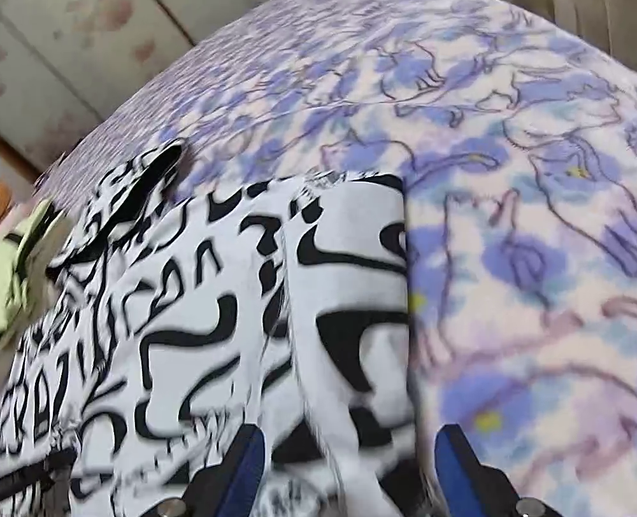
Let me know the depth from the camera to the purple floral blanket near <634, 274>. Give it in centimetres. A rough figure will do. Maybe 15 centimetres.
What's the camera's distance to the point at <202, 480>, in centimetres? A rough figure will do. It's about 8 centimetres away.
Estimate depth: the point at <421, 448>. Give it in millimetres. Somewhere near 159 millimetres.
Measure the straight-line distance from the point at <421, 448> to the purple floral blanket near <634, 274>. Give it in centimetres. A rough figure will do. ~14 centimetres
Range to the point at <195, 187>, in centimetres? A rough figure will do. 42 centimetres from the camera.
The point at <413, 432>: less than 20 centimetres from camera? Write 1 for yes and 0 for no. 1
